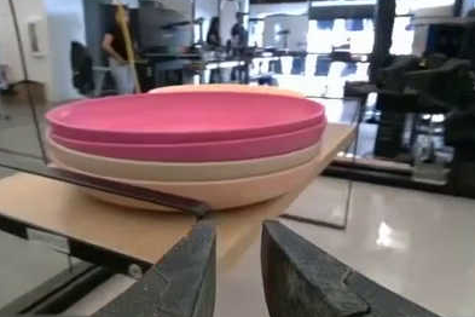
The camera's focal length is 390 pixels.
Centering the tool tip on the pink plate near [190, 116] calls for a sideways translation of 2.5 cm left.
